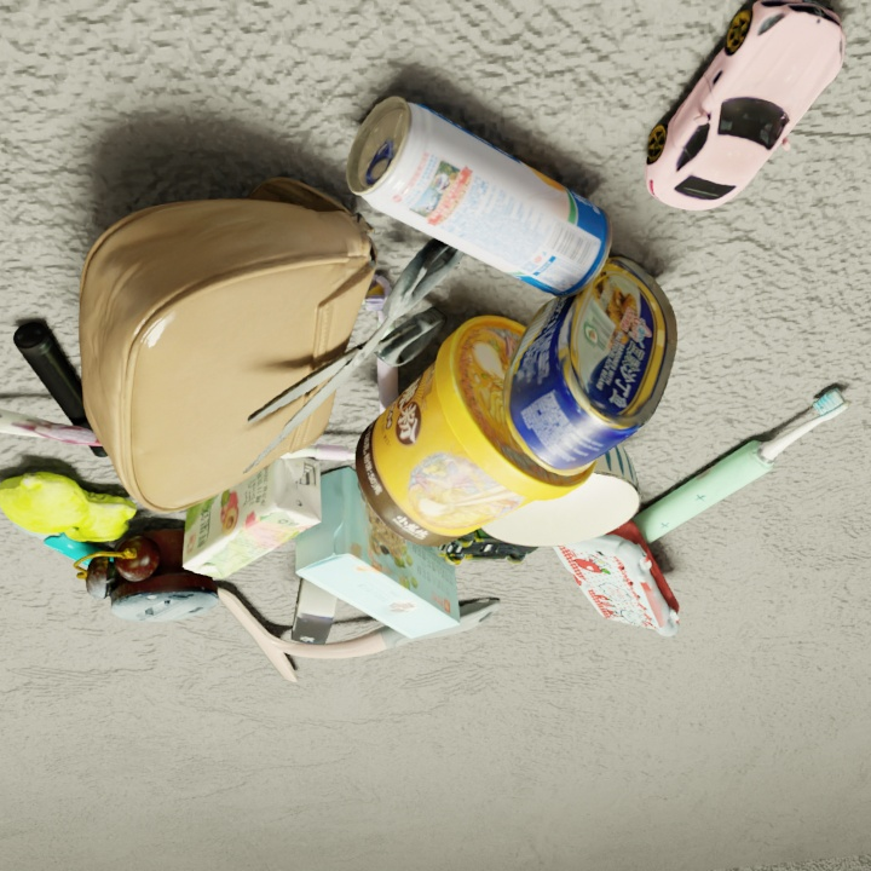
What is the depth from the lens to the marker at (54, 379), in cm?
69.6
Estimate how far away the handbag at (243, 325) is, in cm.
59.9
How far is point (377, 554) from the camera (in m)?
0.85
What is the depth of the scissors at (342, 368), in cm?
60.2
